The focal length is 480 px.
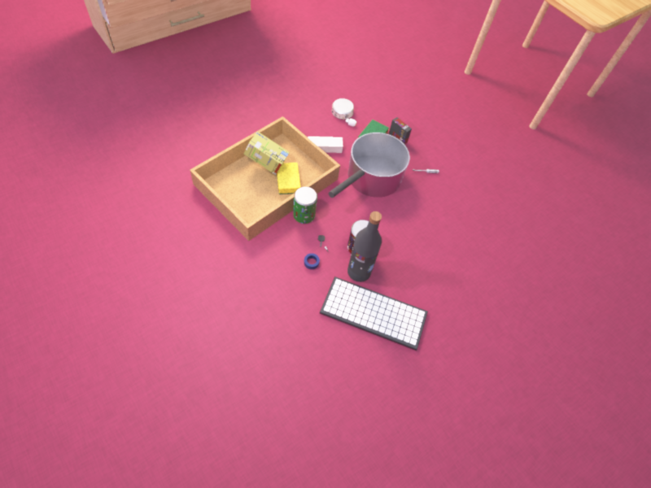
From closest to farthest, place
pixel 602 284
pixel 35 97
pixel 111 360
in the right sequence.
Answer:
pixel 111 360
pixel 602 284
pixel 35 97

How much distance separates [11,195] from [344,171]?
3.611 feet

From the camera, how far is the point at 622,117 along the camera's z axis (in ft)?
6.605

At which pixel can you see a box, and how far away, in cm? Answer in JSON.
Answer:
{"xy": [266, 153], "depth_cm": 158.4}

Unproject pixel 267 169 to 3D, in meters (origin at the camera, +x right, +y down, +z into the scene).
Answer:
(-0.205, -0.263, 1.693)

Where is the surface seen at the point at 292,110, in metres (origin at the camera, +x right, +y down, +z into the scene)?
(-0.128, -0.521, 1.866)

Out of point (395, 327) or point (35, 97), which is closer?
point (395, 327)

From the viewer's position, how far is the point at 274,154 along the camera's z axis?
1595 mm

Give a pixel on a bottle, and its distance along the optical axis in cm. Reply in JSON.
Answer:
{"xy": [365, 250], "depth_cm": 133.2}

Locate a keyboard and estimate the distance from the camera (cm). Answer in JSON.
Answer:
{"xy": [374, 313], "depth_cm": 141.9}

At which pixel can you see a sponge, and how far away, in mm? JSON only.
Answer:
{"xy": [288, 178], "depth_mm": 1637}

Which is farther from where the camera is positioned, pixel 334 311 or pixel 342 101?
pixel 342 101

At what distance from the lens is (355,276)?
57.74 inches

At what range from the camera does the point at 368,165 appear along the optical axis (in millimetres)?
1743

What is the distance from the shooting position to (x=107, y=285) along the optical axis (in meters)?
1.412

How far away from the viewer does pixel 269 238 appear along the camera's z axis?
1545mm

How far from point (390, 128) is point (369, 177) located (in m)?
0.328

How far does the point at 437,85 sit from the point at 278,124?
2.421ft

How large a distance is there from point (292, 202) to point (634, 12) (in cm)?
130.5

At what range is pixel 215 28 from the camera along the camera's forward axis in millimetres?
2092

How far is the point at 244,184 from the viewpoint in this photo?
1.650 meters
